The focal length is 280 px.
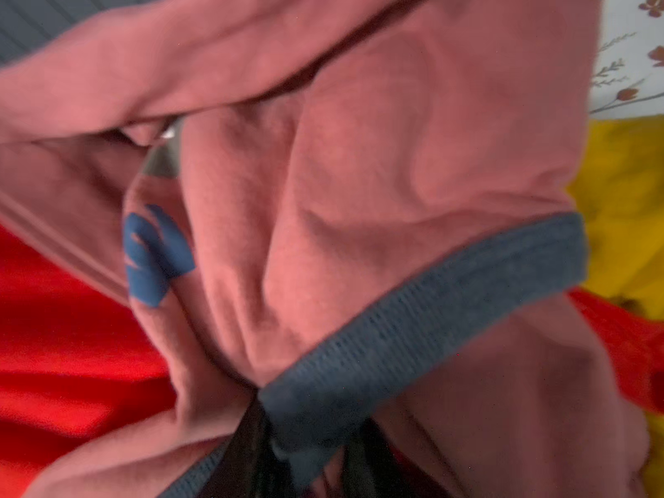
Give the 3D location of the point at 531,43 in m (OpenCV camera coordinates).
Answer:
(0.045, -0.043, 0.066)

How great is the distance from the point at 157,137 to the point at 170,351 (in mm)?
66

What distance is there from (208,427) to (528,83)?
0.122 m

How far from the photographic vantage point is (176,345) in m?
0.084

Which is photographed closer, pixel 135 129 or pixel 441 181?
pixel 441 181

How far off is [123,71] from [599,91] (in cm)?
27.1

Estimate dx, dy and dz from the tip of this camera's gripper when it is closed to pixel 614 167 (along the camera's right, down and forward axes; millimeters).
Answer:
(110, -76, 14)

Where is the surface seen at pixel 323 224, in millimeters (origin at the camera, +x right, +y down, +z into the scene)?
(-3, -6, 71)

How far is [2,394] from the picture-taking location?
7.9 cm

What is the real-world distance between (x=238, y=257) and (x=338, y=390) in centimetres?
4.3

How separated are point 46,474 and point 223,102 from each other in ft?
0.398

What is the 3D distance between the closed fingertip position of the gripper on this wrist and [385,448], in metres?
0.033

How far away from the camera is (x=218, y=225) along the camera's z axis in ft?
0.257

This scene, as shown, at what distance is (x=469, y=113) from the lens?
6.6 centimetres

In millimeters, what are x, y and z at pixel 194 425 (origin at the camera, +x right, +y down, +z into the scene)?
(-42, 51, 83)

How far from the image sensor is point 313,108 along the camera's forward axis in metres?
0.073

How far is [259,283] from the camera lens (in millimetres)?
81

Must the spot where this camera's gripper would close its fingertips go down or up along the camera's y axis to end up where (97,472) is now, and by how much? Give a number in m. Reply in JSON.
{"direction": "down", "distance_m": 0.018}

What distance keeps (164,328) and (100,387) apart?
0.031m

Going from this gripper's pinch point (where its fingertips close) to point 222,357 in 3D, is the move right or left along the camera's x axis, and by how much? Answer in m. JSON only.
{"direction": "left", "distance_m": 0.026}

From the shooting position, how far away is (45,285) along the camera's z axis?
0.082m

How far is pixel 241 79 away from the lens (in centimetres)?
7.8

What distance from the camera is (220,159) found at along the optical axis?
77mm
